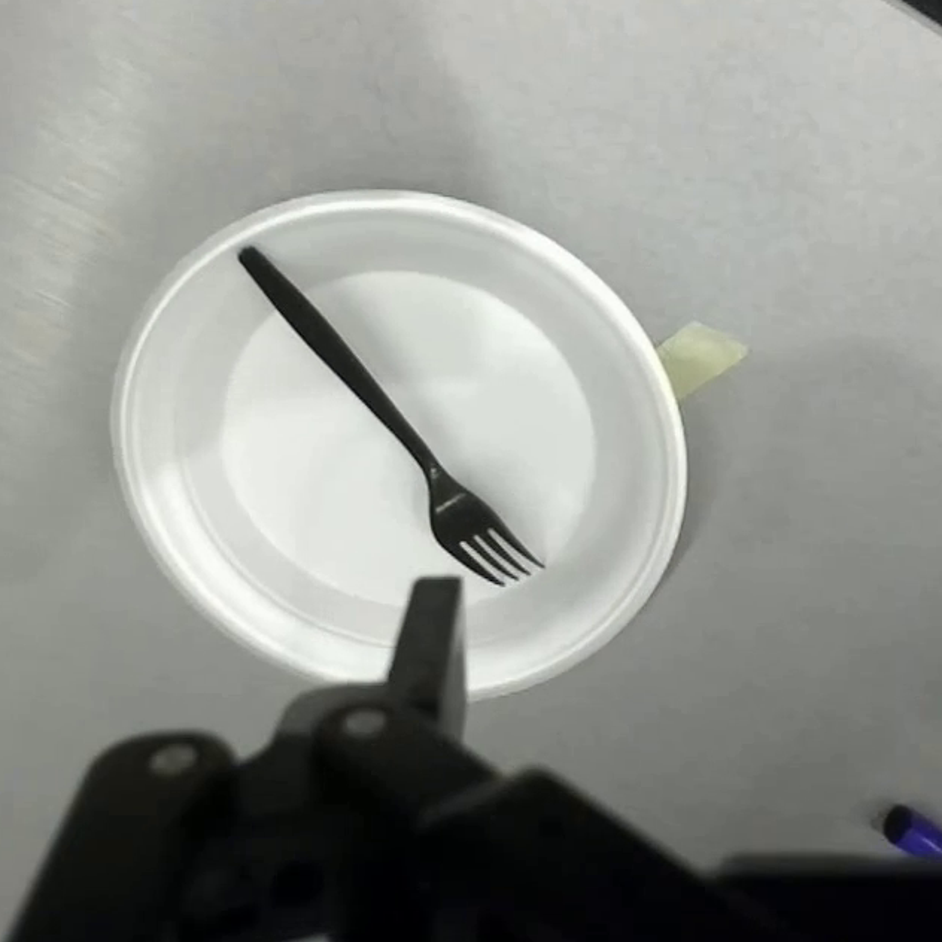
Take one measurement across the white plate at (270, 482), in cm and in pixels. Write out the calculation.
Actual size ≈ 22.2 cm
Edges: (113, 408), (685, 470)
Size in pixels = √((685 - 113)² + (470 - 408)²) = 575 px
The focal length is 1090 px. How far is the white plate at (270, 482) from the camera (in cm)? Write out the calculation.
Distance from the camera = focal length · actual size / size in pixels = 1090 · 22.2 / 575 = 42.1 cm
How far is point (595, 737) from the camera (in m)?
0.51
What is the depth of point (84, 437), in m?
0.46
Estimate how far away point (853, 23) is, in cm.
36.6
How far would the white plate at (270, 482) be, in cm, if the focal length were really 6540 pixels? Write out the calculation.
Distance from the camera = focal length · actual size / size in pixels = 6540 · 22.2 / 575 = 252.5 cm
